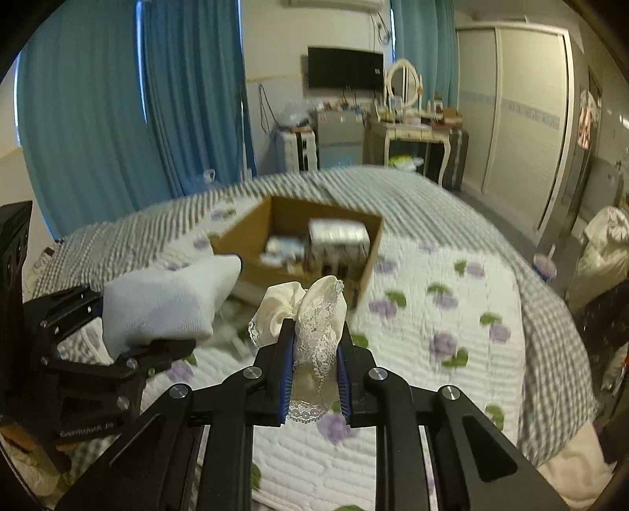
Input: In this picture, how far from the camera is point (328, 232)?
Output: 33.6 centimetres
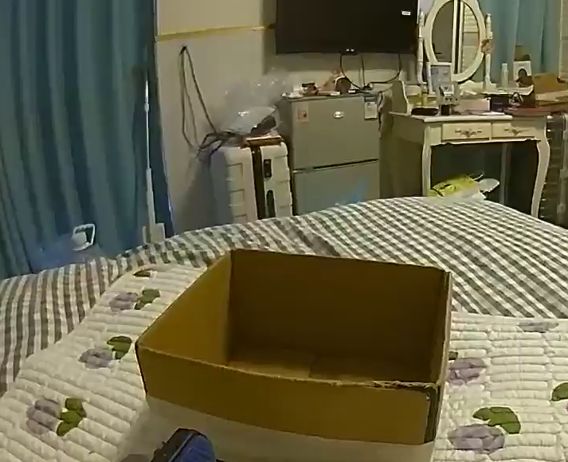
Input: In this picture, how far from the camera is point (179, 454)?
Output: 9.4 centimetres
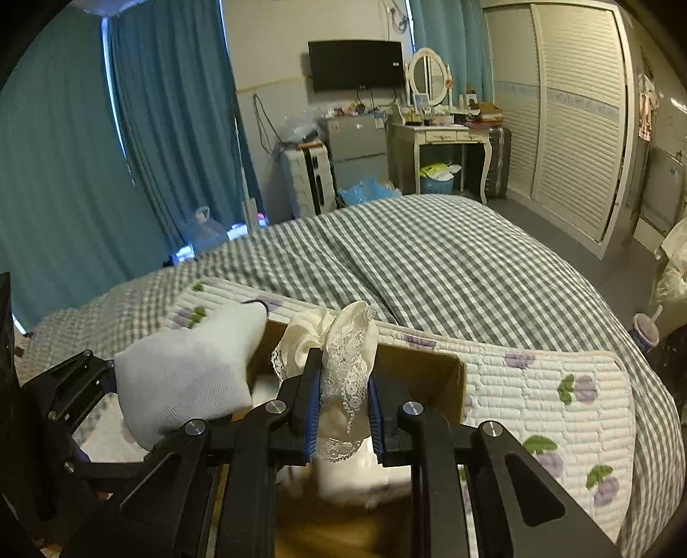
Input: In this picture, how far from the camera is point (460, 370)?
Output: 19.3 centimetres
